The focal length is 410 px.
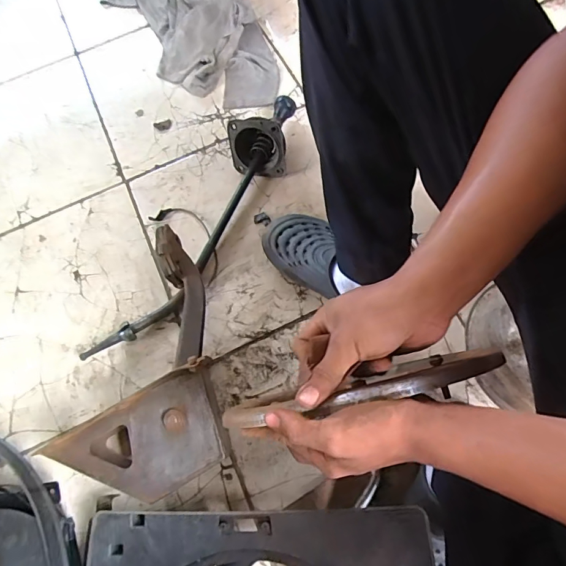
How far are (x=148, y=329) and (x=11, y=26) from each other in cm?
84.9

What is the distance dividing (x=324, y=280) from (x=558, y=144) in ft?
1.19

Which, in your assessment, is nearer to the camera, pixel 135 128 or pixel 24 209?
pixel 24 209

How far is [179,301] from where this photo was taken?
68.0 centimetres

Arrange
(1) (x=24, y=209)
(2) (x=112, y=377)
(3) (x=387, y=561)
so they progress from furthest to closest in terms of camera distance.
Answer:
1. (1) (x=24, y=209)
2. (2) (x=112, y=377)
3. (3) (x=387, y=561)

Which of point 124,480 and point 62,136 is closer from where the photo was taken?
point 124,480

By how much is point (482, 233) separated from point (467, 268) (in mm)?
29

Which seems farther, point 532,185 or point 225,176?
point 225,176

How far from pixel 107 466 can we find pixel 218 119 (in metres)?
0.64

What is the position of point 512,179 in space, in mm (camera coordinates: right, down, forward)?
(170, -77, 306)

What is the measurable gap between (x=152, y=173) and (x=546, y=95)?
2.160 ft

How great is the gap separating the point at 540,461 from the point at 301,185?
1.932 feet

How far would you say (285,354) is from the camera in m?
0.65

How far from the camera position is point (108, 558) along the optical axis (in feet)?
1.67

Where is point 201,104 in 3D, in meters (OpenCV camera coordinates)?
(-0.167, -0.367, 0.847)

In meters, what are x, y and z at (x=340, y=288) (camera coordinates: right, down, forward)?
(0.083, 0.007, 0.588)

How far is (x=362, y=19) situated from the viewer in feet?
1.15

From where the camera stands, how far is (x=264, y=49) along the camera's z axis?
0.88 meters

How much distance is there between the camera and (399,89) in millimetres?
402

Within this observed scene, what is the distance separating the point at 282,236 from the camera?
0.66 meters

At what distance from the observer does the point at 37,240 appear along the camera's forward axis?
2.418 ft

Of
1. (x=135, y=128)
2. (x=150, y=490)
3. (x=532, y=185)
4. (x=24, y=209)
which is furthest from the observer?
(x=135, y=128)

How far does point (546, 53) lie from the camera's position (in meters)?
0.32
